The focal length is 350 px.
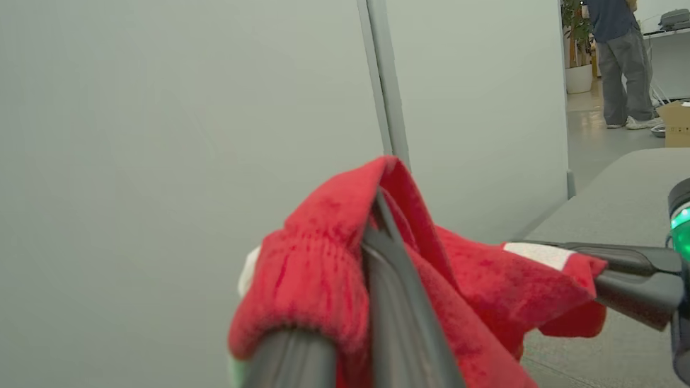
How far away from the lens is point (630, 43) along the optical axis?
2.578 metres

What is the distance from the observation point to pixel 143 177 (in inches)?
19.83

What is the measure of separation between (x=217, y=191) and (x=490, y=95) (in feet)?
2.720

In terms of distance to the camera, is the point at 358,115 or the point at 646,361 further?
the point at 358,115

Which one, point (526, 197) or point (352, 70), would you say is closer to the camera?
point (352, 70)

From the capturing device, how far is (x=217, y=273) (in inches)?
23.18

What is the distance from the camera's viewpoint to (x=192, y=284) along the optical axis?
56.5 centimetres

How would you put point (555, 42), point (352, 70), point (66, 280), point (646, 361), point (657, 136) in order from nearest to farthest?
point (646, 361) → point (66, 280) → point (352, 70) → point (555, 42) → point (657, 136)

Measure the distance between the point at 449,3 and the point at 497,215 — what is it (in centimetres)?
63.7

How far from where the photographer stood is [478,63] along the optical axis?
38.00 inches

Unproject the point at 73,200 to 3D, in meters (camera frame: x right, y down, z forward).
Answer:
(-0.369, 0.009, 0.453)

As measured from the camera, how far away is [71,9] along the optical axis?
424 millimetres

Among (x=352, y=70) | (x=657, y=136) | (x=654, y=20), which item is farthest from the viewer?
(x=654, y=20)

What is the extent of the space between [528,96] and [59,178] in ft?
4.110

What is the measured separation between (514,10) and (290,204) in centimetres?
95.0

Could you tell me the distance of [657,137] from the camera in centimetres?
229.5

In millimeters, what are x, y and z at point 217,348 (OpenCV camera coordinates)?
(-223, 272, 597)

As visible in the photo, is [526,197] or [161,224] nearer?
[161,224]

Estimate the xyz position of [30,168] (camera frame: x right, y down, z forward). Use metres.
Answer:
(-0.402, -0.032, 0.420)

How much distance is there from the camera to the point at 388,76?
787 mm

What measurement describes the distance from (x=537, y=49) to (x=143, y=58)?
1198mm

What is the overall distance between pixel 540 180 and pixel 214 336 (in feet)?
3.836

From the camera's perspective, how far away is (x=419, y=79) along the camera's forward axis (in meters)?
0.839
